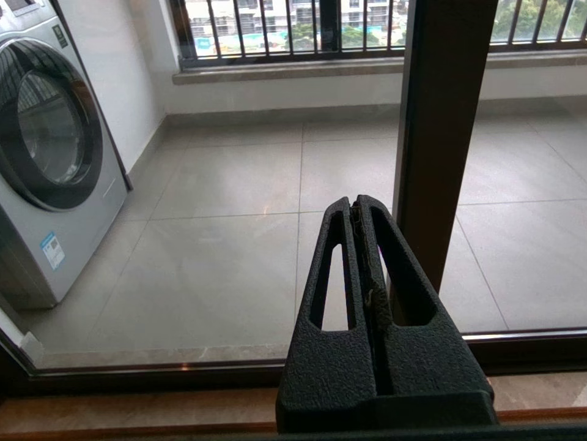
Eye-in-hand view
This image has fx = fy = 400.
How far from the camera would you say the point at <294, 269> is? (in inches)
51.6 inches.
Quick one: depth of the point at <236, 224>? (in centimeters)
156.4 centimeters.
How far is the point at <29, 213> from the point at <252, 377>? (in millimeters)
740 millimeters.
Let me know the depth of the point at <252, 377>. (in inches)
37.6 inches.
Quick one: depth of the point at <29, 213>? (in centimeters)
109.9 centimeters.
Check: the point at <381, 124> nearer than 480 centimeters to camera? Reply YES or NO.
YES.
